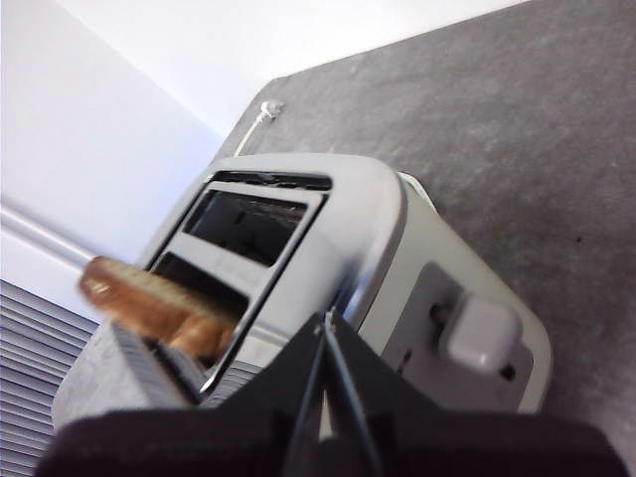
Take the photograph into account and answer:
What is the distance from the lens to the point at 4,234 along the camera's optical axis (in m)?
1.10

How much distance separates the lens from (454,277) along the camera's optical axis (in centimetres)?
19.8

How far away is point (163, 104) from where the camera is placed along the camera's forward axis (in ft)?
3.87

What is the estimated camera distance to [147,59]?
1.17 metres

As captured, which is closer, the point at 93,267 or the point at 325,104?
the point at 93,267

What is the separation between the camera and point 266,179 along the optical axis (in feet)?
0.89

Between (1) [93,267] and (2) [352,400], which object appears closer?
(2) [352,400]

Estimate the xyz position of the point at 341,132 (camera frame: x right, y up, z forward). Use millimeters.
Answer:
(22, 151, 646)

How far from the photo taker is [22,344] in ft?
3.98

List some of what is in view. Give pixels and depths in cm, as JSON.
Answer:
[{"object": "lever knob", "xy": [481, 332], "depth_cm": 17.3}]

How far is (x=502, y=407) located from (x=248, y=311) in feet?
0.45

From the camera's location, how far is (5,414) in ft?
3.99

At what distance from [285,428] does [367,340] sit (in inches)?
4.03

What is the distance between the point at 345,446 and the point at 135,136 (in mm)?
1209

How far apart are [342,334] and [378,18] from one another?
64.0 centimetres

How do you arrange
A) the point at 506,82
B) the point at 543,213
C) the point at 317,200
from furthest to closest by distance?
the point at 506,82
the point at 543,213
the point at 317,200

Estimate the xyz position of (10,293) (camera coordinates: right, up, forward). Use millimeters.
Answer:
(-829, -149, 1181)

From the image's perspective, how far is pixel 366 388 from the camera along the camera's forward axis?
0.09 m
